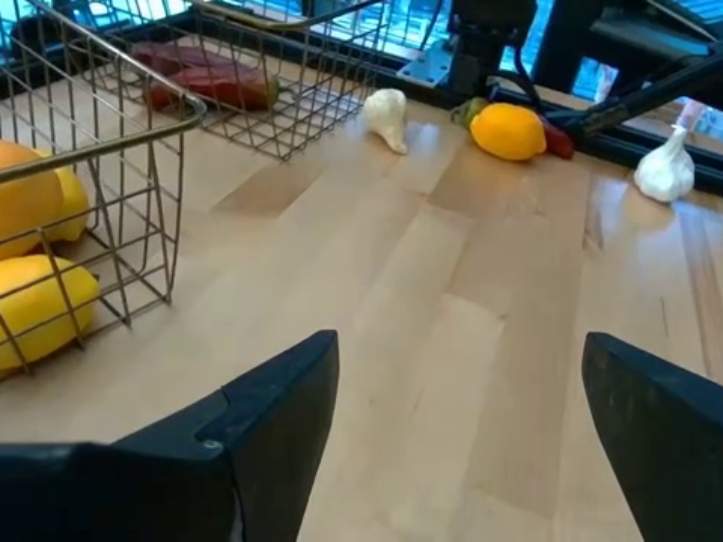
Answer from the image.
The distance between the lens and the surface at (506, 54) is 22.4 inches.
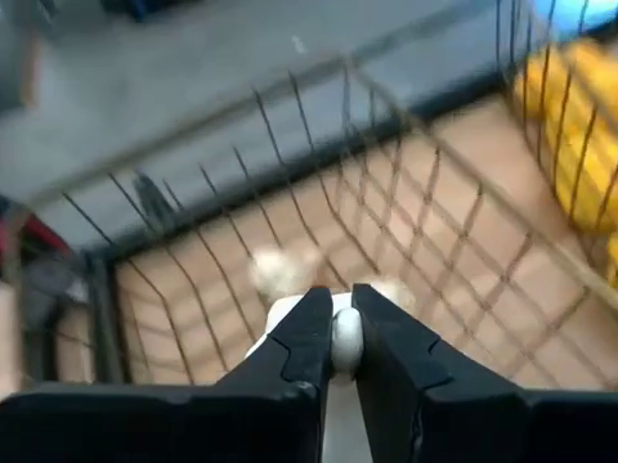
The distance between the lens and the surface at (504, 382) is 2.4 inches.
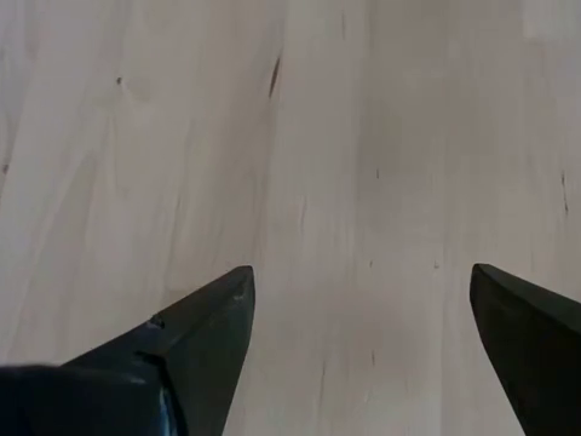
The distance between the lens and the surface at (484, 204) is 8.0 inches.
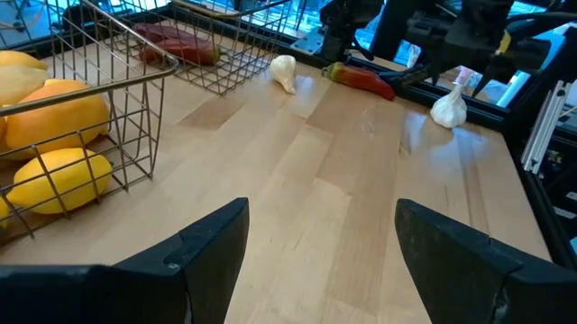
The distance between the lens and the surface at (323, 131) is 17.0 inches.
